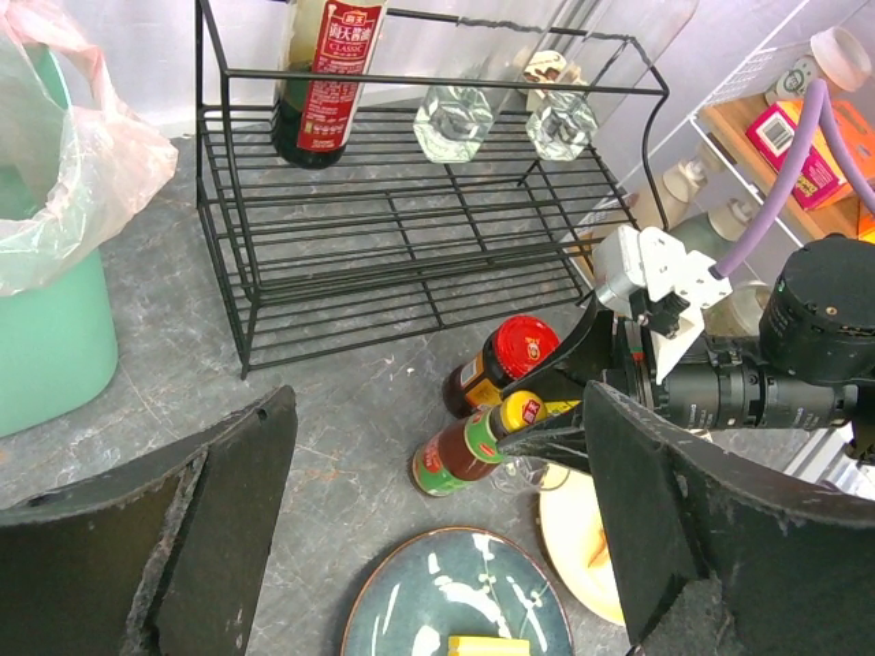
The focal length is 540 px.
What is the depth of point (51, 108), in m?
0.29
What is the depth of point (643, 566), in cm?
10.5
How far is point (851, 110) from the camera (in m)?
0.53
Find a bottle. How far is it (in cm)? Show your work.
Location: (460, 457)
Opposite edges: (463, 419), (495, 468)
Apparent size = √((495 − 463)² + (468 − 419)²) = 59 px
True size ≈ 4.7 cm
Depth = focal length × true size ÷ apparent size = 540 × 4.7 ÷ 59 = 43.0 cm
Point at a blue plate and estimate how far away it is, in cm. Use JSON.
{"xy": [454, 581], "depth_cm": 48.1}
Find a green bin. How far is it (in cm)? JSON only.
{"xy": [59, 347], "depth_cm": 33.8}
